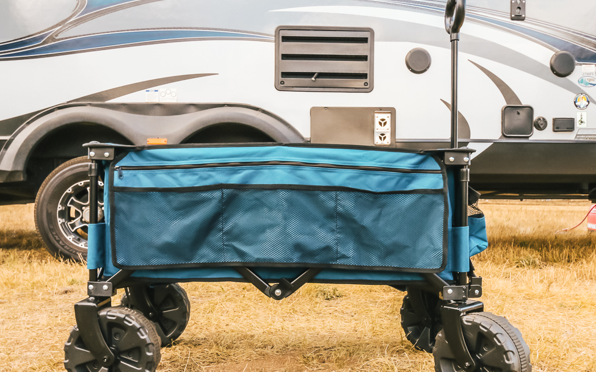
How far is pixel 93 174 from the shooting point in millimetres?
1798

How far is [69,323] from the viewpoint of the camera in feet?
8.46

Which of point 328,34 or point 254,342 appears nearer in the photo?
point 254,342

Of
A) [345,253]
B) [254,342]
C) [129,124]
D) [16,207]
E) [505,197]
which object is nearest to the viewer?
[345,253]

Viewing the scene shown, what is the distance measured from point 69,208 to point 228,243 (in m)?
2.67

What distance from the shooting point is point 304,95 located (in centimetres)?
383

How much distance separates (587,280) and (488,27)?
1.94 meters

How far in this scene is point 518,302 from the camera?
10.2 feet

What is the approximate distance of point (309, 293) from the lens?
322 centimetres

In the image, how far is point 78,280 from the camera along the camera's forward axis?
11.4 feet

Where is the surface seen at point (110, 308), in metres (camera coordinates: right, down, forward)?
(-0.64, 0.42, 1.76)

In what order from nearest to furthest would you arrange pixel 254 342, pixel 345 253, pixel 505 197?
pixel 345 253 → pixel 254 342 → pixel 505 197

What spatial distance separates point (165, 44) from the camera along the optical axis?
3.83 metres

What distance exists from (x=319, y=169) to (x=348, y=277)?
1.25 ft

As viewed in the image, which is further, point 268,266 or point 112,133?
point 112,133

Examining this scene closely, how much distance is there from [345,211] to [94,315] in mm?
887

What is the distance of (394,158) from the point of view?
1776 millimetres

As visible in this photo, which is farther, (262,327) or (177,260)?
(262,327)

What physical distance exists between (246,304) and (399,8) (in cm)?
242

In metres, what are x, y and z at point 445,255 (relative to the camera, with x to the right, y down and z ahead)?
(0.48, 0.23, 1.69)

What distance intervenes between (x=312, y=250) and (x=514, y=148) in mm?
2728

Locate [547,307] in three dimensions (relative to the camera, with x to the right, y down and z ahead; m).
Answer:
(1.44, 0.70, 3.01)

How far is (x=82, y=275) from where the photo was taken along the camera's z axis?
3599 millimetres
